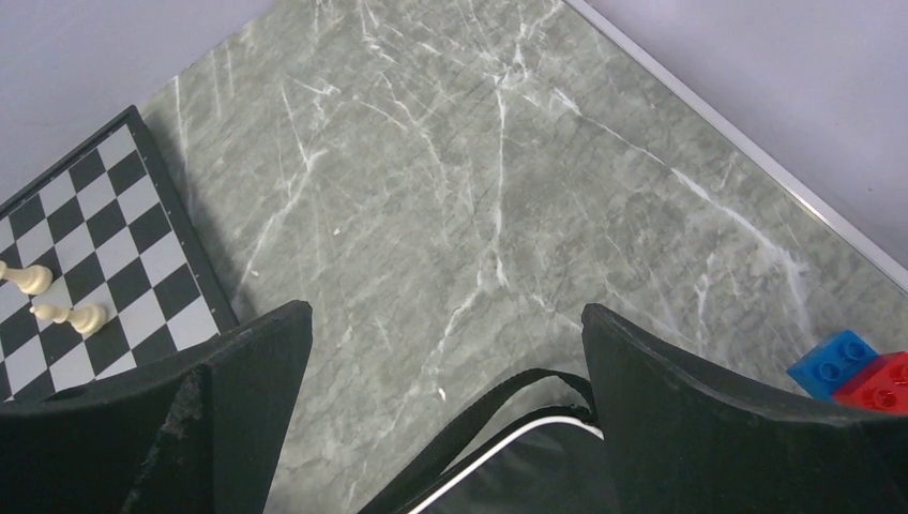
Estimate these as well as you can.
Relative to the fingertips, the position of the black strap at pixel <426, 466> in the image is lower.
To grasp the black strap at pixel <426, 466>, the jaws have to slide left.
